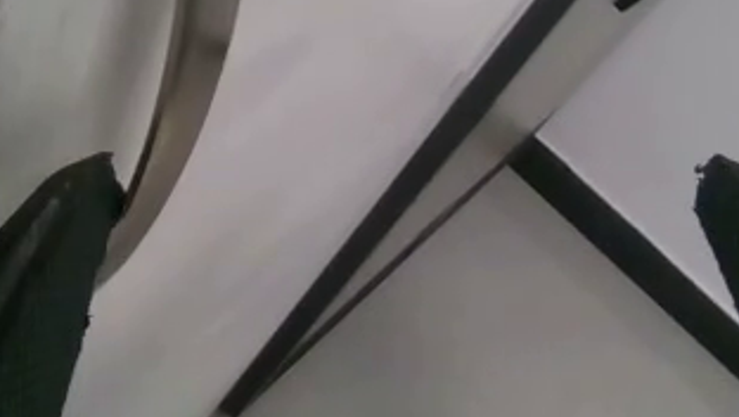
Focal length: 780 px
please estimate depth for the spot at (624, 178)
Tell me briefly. Maybe 1.22 m.
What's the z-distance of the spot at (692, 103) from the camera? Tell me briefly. Roughly 1.10 m.
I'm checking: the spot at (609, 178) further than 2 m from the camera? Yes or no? no
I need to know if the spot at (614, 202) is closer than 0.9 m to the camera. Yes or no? no
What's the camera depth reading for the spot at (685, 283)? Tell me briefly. Looks like 1.20 m.
